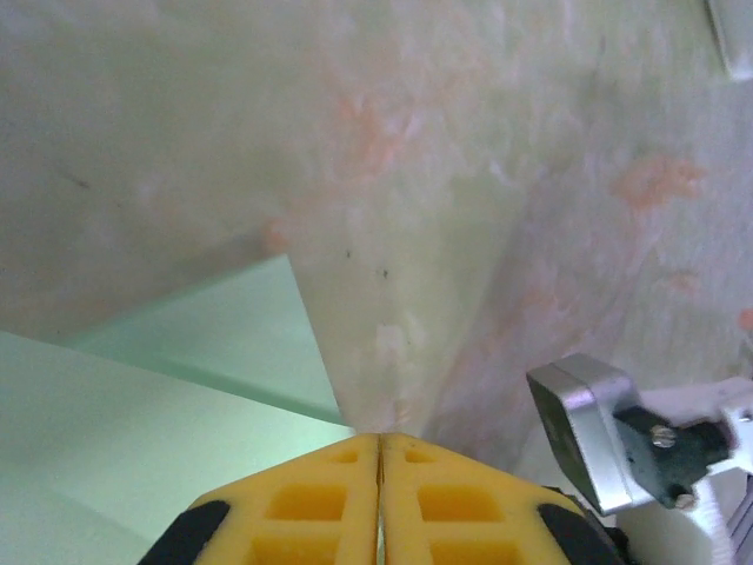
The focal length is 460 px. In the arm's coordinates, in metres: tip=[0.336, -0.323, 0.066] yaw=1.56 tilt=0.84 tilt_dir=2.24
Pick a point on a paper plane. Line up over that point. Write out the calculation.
Paper plane: pixel (142, 400)
Spot straight below the gripper: (267, 380)
Gap right in the picture ≈ -0.033 m
Gap up in the picture ≈ 0.000 m
Picture right, in the arm's axes = (cos(yaw), sin(yaw)) = (cos(1.56), sin(1.56)) = (0.011, 1.000)
Picture up, in the arm's axes = (-sin(yaw), cos(yaw)) = (-1.000, 0.011)
Move = gap right × picture right + gap up × picture up = -0.033 × (0.011, 1.000) + 0.000 × (-1.000, 0.011) = (0.000, -0.033) m
Target = tip + move = (0.336, -0.323) + (0.000, -0.033) = (0.336, -0.356) m
Length of the move = √(0.000² + (-0.033)²) = 0.033 m
Lined up already (within 0.02 m)? 0.033 ≥ 0.02, so no
